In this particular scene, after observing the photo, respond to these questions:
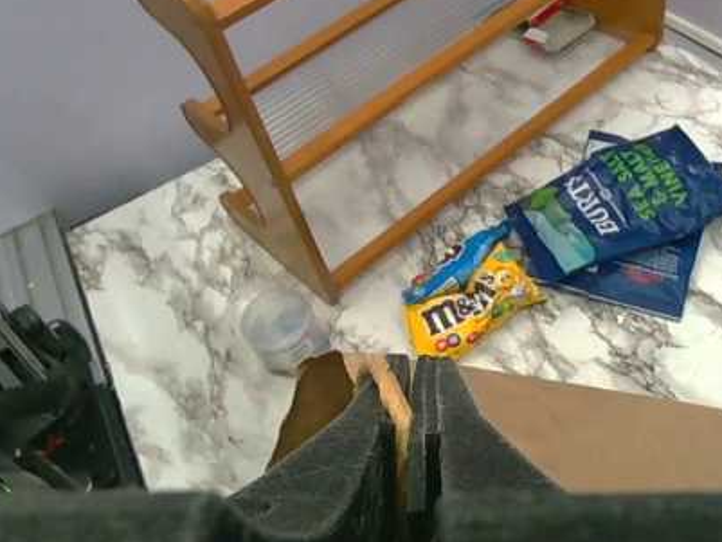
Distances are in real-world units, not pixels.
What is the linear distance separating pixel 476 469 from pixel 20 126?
0.809 metres

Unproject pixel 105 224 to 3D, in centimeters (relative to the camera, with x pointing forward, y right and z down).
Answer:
(82.7, -28.2, -5.2)

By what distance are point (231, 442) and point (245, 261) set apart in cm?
20.2

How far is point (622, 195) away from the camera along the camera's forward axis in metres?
0.601

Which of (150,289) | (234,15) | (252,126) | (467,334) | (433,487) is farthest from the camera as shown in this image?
(150,289)

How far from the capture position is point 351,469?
3.37 inches

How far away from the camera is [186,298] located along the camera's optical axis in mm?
718

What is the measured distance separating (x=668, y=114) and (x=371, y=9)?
32.5cm

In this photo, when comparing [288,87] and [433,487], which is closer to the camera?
[433,487]

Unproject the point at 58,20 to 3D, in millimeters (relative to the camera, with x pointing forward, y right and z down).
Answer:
(731, -294, -245)

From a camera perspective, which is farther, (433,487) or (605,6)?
(605,6)

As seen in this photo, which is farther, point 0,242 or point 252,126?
point 0,242

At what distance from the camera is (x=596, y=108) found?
74.5 cm

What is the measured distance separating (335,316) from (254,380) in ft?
0.298

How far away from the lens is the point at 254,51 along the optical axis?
0.834 meters

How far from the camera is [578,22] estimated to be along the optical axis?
0.816 m

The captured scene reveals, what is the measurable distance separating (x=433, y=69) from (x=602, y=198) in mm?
186

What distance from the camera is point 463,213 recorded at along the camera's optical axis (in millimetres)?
694

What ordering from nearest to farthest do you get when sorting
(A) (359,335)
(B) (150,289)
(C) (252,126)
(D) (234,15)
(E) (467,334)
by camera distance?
(D) (234,15), (C) (252,126), (E) (467,334), (A) (359,335), (B) (150,289)

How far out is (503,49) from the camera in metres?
0.847

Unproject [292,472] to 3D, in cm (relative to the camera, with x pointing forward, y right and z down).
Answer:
(8.5, -0.8, 2.4)

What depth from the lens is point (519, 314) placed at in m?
0.600
